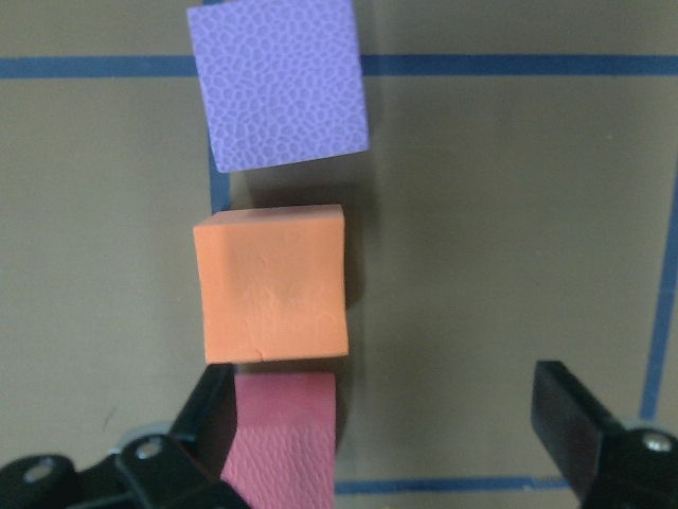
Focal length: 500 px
With 2 cm more along my pointing direction, would I still be short of the orange block at x=269, y=262? Return a boolean. Answer: true
which direction should the robot hand go, and how much, to face the orange block at x=269, y=262 straight on
Report lengths in centimetres. Answer: 4.5 cm to the left and 2.5 cm up should do it.
